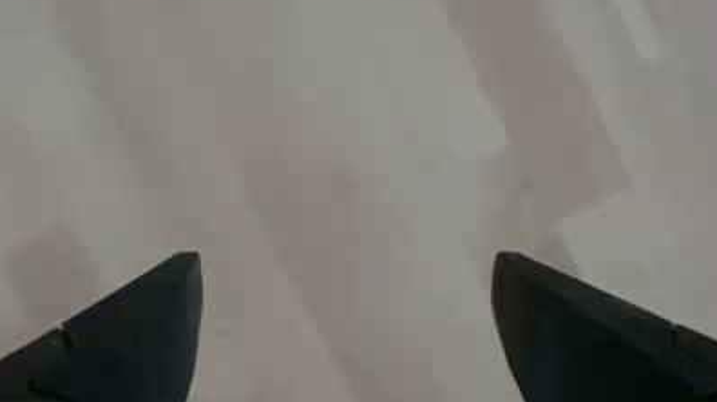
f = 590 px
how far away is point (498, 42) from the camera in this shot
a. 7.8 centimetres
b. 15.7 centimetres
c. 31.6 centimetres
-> c. 31.6 centimetres
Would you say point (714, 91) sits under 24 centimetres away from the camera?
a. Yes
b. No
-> b. No
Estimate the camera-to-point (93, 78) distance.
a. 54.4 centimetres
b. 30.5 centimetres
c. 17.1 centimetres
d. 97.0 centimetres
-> b. 30.5 centimetres
